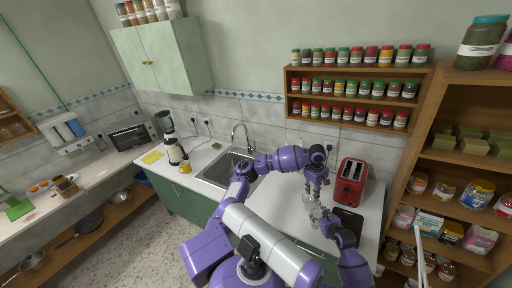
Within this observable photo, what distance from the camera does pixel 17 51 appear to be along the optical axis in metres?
1.652

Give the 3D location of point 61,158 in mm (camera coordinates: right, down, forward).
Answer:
(-1998, 149, 2024)

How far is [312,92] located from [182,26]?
95.8 centimetres

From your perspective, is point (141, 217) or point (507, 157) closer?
point (507, 157)

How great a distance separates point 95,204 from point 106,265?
2.403ft

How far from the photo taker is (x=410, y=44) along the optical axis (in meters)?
0.867

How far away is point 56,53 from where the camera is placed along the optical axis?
1846 mm

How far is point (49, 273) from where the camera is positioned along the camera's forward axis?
1.738 meters

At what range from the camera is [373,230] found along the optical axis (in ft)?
3.522

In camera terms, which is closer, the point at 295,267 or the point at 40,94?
the point at 295,267

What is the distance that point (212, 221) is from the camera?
741mm

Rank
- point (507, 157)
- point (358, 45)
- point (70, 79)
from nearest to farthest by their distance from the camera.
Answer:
point (507, 157), point (358, 45), point (70, 79)

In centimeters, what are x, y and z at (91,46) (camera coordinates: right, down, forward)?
(-171.0, -101.4, 204.9)

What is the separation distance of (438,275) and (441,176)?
2.149 feet

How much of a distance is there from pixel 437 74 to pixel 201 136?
76.40 inches

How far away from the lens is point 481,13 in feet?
2.466

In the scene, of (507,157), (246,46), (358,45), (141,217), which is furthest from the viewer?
(141,217)

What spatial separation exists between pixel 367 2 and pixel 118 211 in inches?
111.97

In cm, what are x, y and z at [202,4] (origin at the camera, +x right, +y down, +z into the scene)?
(-36.4, -95.0, 134.2)

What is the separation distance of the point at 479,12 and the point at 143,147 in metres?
2.663

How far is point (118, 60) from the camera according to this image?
2.276 meters

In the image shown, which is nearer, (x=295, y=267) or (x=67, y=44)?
(x=295, y=267)

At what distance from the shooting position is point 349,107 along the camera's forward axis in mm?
1140
